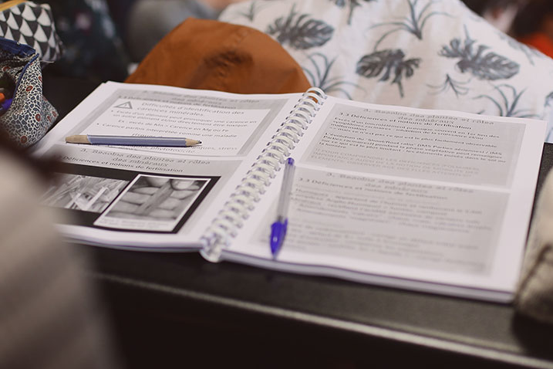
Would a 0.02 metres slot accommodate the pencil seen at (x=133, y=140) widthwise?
Yep
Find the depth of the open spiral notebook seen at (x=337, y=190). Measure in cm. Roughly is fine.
73 centimetres
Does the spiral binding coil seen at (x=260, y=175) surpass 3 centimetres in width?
Nope
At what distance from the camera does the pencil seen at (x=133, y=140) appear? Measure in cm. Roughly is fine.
81 centimetres
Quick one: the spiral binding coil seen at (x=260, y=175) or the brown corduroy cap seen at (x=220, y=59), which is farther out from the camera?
The brown corduroy cap
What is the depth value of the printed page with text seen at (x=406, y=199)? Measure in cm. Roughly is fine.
71 centimetres
